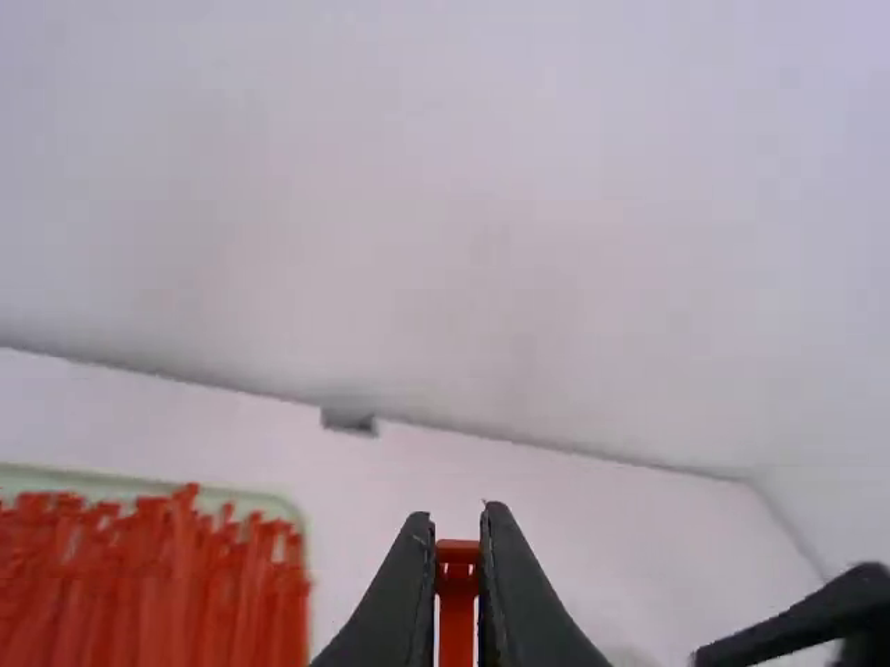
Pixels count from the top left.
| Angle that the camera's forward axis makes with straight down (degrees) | 62 |
